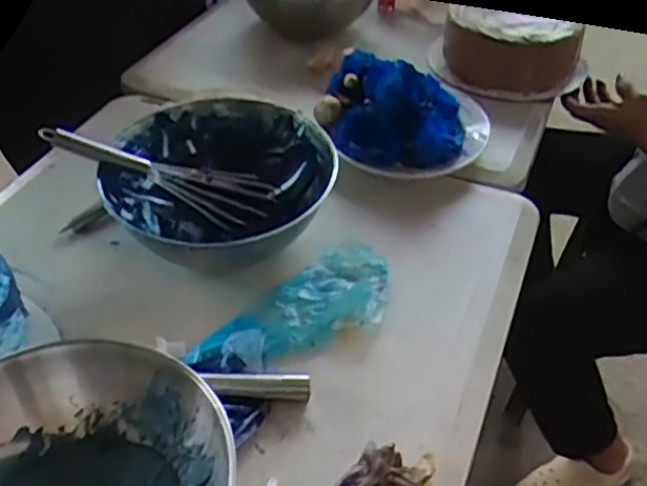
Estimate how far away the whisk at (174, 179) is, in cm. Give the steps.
Endpoints: (39, 135), (278, 193)
Physical span ≈ 26.0 cm
Apparent span = √((278 - 39)² + (193 - 135)²) = 246 px
Focal length ≈ 690 px
Depth = focal length · physical span / apparent span = 690 · 26.0 / 246 = 72.9 cm
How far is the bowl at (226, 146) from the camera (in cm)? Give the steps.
Endpoints: (96, 181), (336, 181)
Physical span ≈ 26.0 cm
Apparent span = 336 - 96 = 240 px
Depth = focal length · physical span / apparent span = 690 · 26.0 / 240 = 74.8 cm
